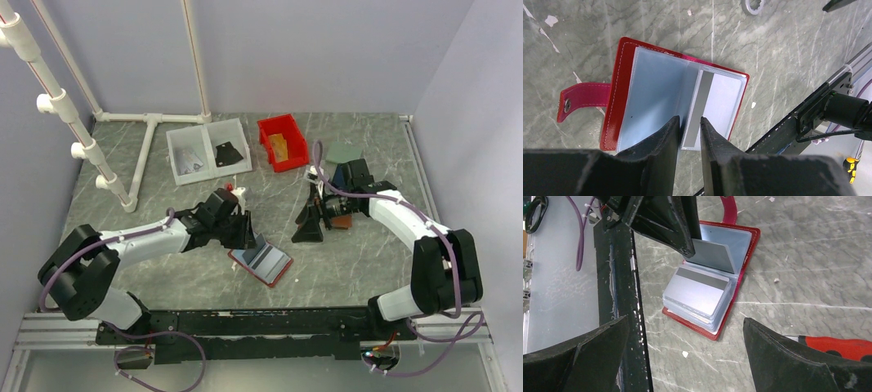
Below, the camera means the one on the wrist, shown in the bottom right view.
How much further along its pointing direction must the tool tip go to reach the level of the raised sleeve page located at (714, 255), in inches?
4.4 inches

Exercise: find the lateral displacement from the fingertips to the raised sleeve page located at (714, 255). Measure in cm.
right: 3.2 centimeters

